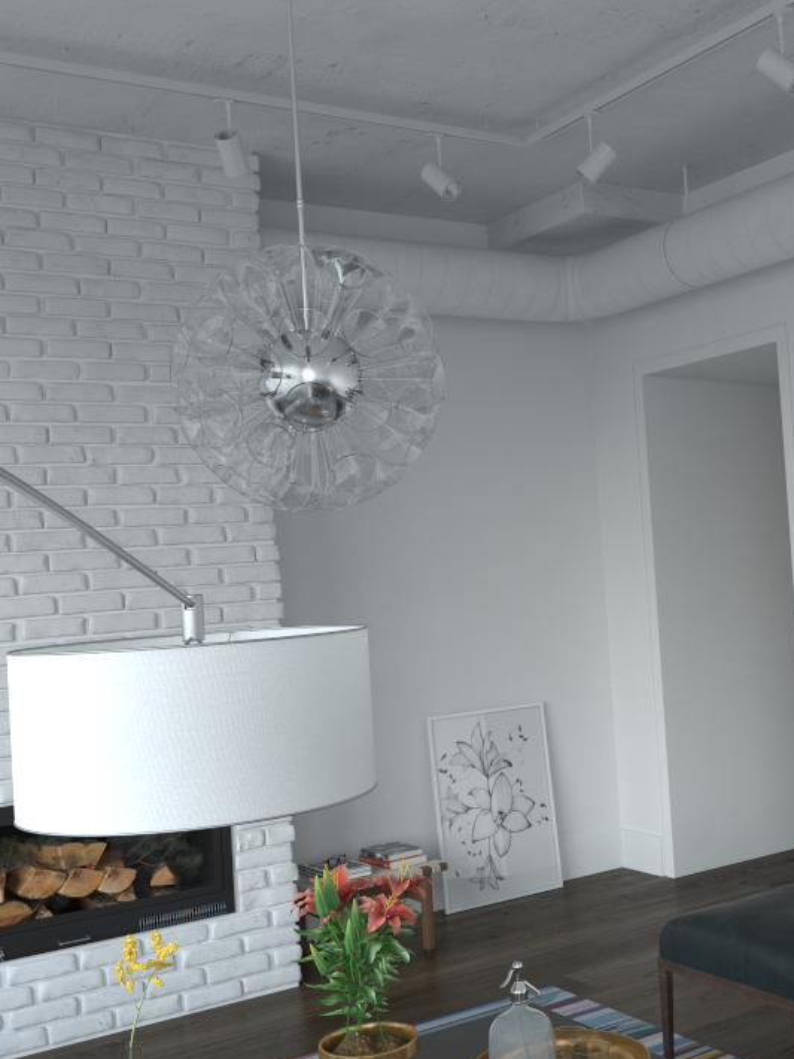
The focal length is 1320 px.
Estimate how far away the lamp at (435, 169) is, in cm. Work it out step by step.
Endpoints: (435, 136), (458, 195)
Real size ≈ 23.2 cm
Size in pixels = √((458 − 435)² + (195 − 136)²) = 63 px
Distance from the camera = focal length × real size / size in pixels = 1320 × 23.2 / 63 = 486.1 cm
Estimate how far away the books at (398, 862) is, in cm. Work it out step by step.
Endpoints: (360, 862), (429, 859)
Real size ≈ 29.1 cm
Size in pixels = √((429 − 360)² + (862 − 859)²) = 69 px
Distance from the camera = focal length × real size / size in pixels = 1320 × 29.1 / 69 = 556.7 cm
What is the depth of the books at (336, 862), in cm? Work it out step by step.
Endpoints: (297, 868), (370, 866)
Real size ≈ 29.7 cm
Size in pixels = √((370 − 297)² + (868 − 866)²) = 73 px
Distance from the camera = focal length × real size / size in pixels = 1320 × 29.7 / 73 = 537.0 cm
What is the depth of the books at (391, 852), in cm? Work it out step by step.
Endpoints: (359, 856), (421, 848)
Real size ≈ 26.7 cm
Size in pixels = √((421 − 359)² + (856 − 848)²) = 63 px
Distance from the camera = focal length × real size / size in pixels = 1320 × 26.7 / 63 = 559.4 cm
